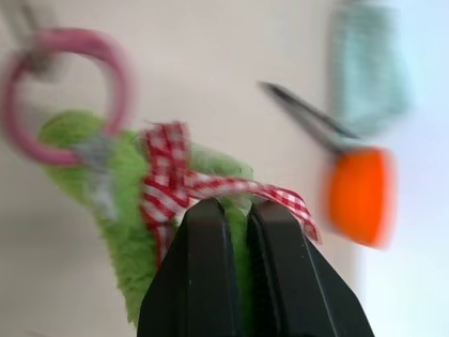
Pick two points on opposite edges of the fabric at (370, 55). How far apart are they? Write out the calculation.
Real size ≈ 15.4 cm
Edges: (370, 3), (370, 136)
Size in the image = 136 - 3 = 133 px
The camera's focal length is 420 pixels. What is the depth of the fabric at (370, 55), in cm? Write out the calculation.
Depth = focal length · real size / size in the image = 420 · 15.4 / 133 = 48.6 cm
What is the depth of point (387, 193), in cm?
42.5
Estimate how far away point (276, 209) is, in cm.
8.3
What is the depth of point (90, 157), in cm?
9.6
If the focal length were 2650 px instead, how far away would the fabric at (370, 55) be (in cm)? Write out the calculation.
Depth = focal length · real size / size in the image = 2650 · 15.4 / 133 = 306.8 cm
